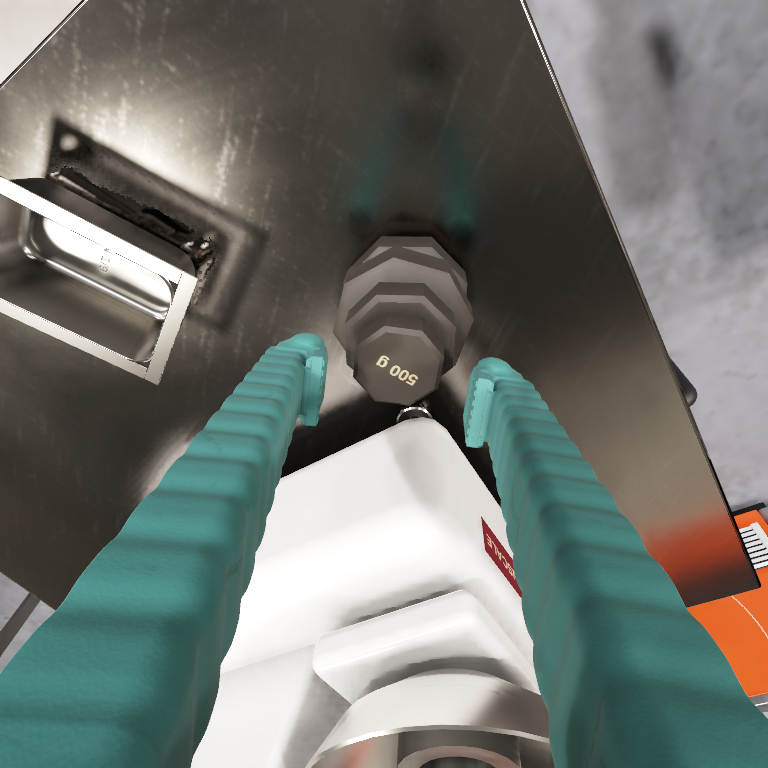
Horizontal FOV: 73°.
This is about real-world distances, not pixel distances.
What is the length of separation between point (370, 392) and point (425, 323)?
0.186 ft

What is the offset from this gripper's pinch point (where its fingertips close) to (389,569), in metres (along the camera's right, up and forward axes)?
(-0.003, -0.127, 0.060)

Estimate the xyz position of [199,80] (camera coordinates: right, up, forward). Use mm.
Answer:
(-131, 216, 370)

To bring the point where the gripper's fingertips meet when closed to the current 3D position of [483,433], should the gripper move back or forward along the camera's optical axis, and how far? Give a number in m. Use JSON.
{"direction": "back", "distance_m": 0.031}

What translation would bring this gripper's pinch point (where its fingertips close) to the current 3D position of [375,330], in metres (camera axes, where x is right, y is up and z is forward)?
(-0.012, 0.035, 0.017)

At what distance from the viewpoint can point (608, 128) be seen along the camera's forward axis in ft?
4.242

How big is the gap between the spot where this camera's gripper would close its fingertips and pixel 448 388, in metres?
0.196

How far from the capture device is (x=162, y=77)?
0.370 m

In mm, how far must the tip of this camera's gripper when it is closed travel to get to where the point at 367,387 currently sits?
37

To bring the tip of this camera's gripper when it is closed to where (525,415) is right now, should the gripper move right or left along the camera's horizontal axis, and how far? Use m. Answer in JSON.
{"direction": "right", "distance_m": 0.052}

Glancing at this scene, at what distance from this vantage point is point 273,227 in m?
0.422

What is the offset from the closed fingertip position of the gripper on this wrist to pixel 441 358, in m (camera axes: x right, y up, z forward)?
(0.028, 0.018, 0.019)

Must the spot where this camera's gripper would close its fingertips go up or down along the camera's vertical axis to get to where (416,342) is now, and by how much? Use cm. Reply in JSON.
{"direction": "up", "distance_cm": 2.7}

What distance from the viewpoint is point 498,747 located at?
0.317 m

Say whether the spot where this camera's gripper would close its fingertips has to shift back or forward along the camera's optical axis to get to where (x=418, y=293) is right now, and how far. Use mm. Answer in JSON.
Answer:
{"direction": "forward", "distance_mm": 33}

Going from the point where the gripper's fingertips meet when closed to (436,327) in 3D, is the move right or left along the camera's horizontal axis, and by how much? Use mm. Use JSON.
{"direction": "right", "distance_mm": 27}

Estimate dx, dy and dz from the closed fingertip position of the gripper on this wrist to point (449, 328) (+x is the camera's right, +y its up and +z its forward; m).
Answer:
(0.036, 0.039, 0.038)

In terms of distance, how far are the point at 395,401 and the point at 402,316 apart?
0.182 feet

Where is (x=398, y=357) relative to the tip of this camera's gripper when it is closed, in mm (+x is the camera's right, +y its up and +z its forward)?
(2, 19, 19)

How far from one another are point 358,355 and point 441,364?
5.2 cm
